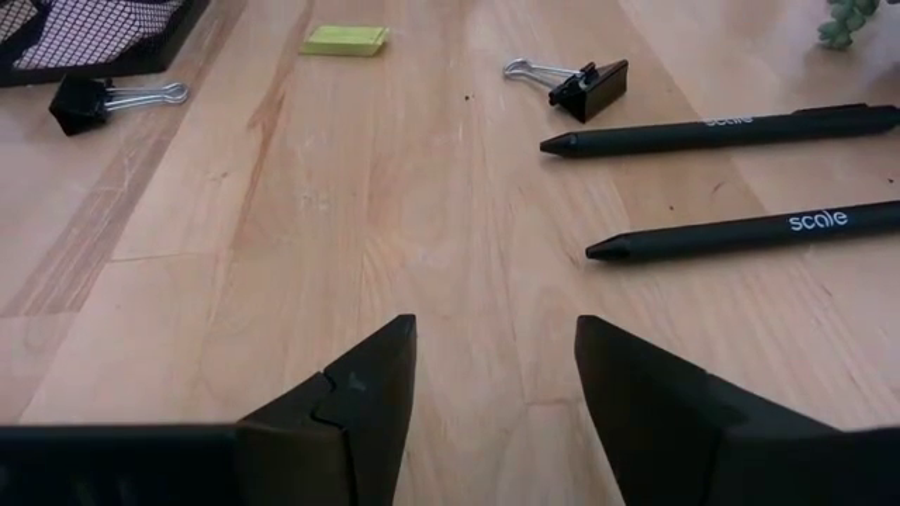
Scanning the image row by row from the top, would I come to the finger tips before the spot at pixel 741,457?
Yes

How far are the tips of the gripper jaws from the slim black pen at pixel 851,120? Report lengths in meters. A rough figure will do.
Roughly 0.17 m

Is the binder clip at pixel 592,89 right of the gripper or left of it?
Right

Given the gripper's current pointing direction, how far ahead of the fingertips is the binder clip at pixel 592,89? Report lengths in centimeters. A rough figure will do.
Roughly 11 cm

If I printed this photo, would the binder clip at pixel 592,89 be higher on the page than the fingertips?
Yes

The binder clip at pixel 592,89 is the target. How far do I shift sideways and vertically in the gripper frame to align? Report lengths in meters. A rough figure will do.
Right: 0.05 m; up: 0.05 m

